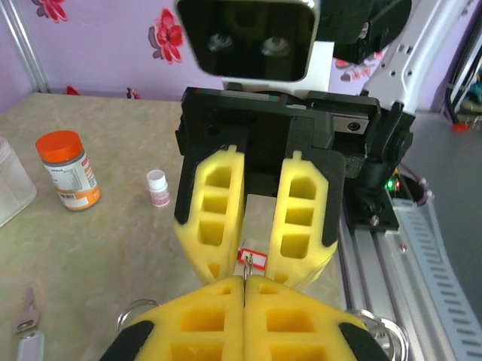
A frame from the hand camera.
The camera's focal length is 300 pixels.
Counting pixel columns from the left edge, does the tiny white cap at pixel (x=156, y=177) come before the middle column?
Answer:
yes
Nudging the tiny white cap at pixel (x=156, y=177) sideways with fingers on its right side in the camera's view: away from the gripper or toward the gripper?
Answer:
away from the gripper
If someone said the tiny white cap at pixel (x=156, y=177) is nearer the camera than the pale green key tag at pixel (x=31, y=345), would they be wrong or right?
Answer:
wrong
Is the claim 'the pale green key tag at pixel (x=31, y=345) is nearer the camera than the tiny white cap at pixel (x=156, y=177)' false?
Answer:
no
